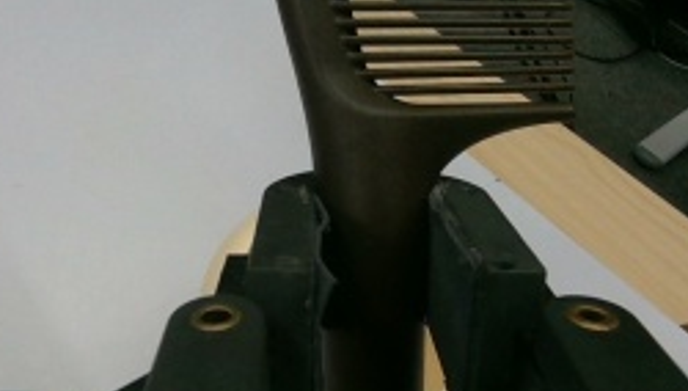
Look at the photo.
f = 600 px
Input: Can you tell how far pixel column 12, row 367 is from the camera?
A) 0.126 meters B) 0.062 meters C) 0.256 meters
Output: C)
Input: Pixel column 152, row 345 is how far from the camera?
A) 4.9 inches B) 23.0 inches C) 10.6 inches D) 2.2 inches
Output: C)
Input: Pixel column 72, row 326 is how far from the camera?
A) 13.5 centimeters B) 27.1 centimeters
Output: B)
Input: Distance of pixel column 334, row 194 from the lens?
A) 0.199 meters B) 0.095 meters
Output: B)
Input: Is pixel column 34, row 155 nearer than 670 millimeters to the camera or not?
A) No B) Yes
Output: B)
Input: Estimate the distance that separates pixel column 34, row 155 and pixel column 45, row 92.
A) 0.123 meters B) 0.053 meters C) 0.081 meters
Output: B)
